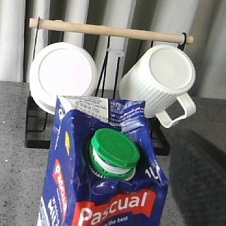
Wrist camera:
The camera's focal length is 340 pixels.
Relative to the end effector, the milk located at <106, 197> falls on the right.
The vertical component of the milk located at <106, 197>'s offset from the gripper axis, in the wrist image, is 6 cm down.
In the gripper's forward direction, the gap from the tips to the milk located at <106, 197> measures 6 cm.
